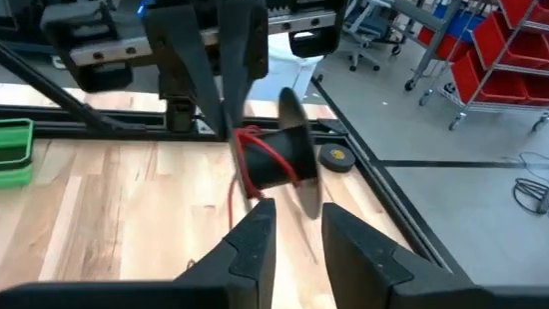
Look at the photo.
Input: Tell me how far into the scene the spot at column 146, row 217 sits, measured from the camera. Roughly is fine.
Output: roughly 471 mm
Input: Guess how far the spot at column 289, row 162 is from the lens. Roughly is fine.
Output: roughly 151 mm
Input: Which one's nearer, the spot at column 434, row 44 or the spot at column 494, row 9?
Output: the spot at column 494, row 9
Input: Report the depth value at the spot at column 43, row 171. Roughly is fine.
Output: roughly 495 mm
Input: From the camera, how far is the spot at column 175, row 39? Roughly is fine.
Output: roughly 180 mm
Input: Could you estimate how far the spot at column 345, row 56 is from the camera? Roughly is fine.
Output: roughly 3748 mm
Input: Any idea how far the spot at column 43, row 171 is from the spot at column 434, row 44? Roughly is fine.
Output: roughly 3487 mm
